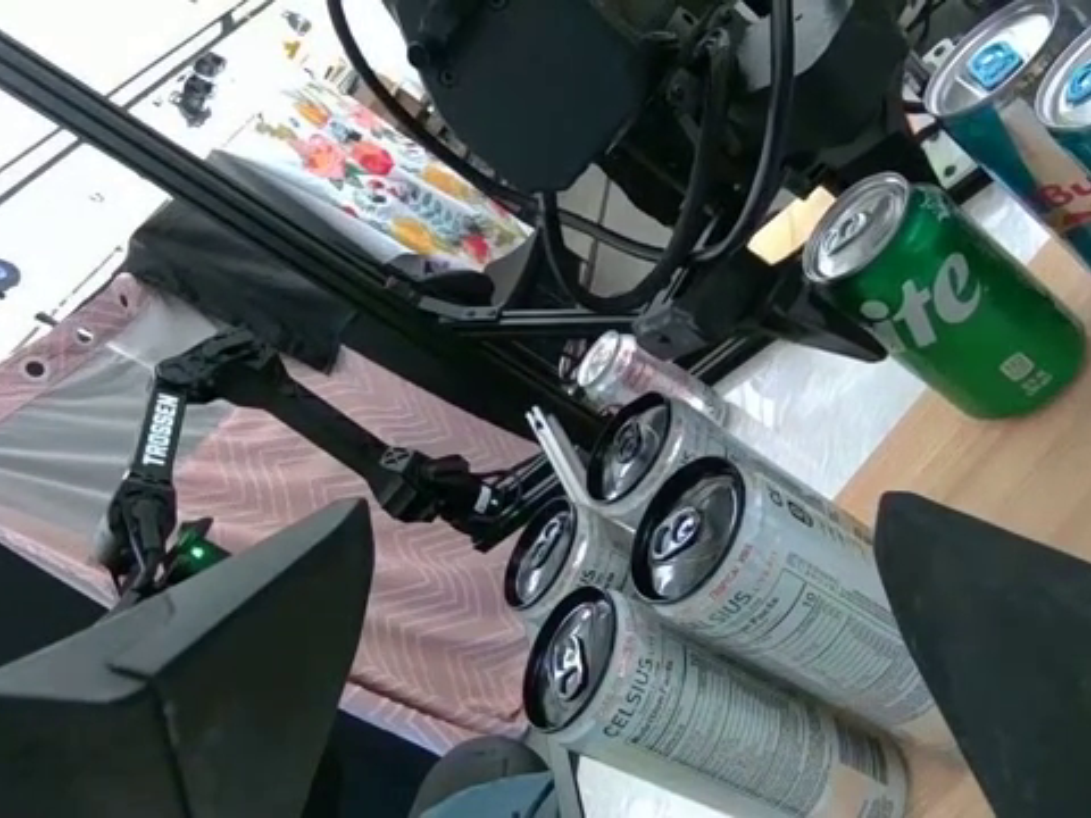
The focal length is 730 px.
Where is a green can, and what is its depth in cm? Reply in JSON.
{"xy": [905, 262], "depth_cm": 28.9}
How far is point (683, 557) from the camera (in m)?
0.243
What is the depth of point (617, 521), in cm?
30.5
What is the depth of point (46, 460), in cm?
140.6
